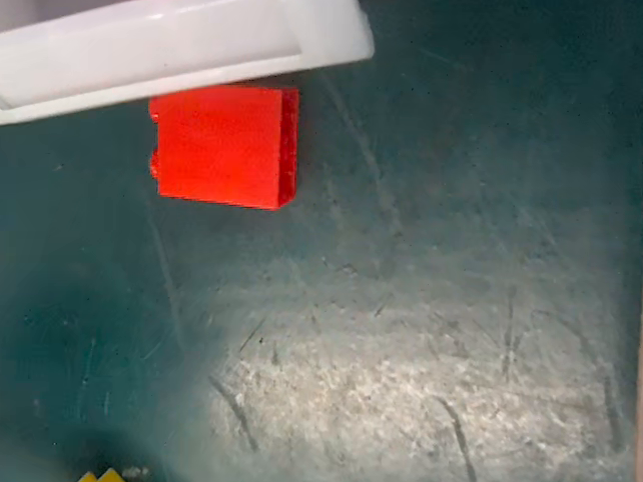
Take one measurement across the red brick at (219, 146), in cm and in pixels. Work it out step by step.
Actual size ≈ 4.1 cm
Edge pixels: (157, 144), (296, 149)
Size in the image = √((296 − 157)² + (149 − 144)²) = 139 px
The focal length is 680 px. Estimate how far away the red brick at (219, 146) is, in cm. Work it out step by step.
Depth = focal length × actual size / size in the image = 680 × 4.1 / 139 = 20.1 cm
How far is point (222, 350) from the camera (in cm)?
22.3
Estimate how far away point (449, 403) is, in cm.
19.9
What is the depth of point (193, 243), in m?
0.219
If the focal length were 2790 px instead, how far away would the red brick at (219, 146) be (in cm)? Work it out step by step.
Depth = focal length × actual size / size in the image = 2790 × 4.1 / 139 = 82.3 cm
